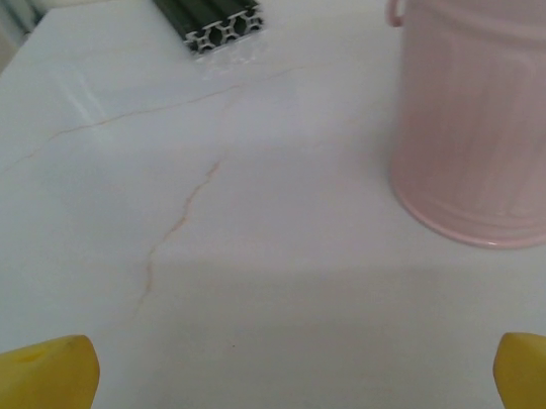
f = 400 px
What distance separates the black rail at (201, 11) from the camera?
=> In this image, the depth of the black rail at (201, 11) is roughly 29.9cm.
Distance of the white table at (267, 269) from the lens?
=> The depth of the white table at (267, 269) is 18.1cm.
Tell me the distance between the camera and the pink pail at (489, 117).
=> The pink pail at (489, 117) lies at roughly 12.1cm from the camera.
